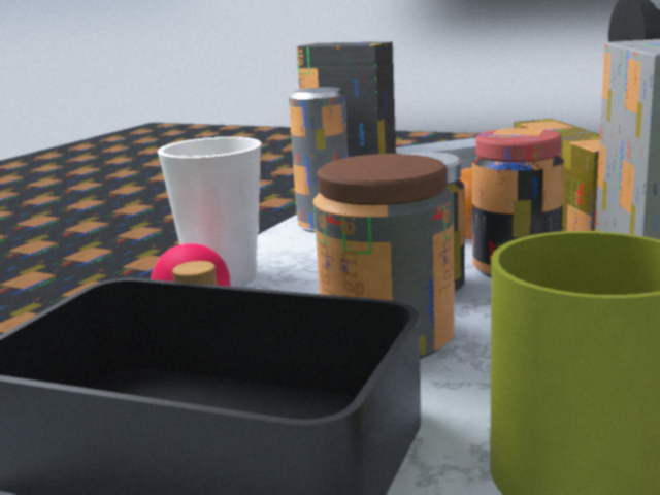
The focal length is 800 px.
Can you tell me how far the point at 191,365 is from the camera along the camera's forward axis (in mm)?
493

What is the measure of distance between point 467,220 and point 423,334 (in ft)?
0.76

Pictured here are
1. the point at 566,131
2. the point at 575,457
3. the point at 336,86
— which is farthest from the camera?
the point at 336,86

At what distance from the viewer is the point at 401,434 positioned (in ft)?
1.28

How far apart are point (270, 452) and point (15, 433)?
0.436ft

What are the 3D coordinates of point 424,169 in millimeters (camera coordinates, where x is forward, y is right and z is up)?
(484, 57, 47)

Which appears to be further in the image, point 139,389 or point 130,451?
point 139,389

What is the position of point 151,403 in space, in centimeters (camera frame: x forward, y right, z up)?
(33.9, -7.6, -6.6)

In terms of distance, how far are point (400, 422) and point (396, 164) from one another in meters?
0.18

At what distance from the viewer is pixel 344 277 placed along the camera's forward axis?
48.5 centimetres

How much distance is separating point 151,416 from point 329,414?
0.12 m

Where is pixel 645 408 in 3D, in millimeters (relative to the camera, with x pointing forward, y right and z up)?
(321, 126, -65)

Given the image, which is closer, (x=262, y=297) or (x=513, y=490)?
(x=513, y=490)

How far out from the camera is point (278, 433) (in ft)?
1.05

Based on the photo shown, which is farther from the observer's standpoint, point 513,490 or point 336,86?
point 336,86

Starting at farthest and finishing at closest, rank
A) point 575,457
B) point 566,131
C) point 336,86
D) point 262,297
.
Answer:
point 336,86
point 566,131
point 262,297
point 575,457

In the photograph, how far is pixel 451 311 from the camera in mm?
510

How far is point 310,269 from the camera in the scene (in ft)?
2.22

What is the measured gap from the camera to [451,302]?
508 millimetres

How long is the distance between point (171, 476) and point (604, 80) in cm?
33.1

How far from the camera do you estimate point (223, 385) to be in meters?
0.48

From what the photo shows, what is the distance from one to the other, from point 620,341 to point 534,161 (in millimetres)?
300

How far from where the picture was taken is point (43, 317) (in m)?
0.44
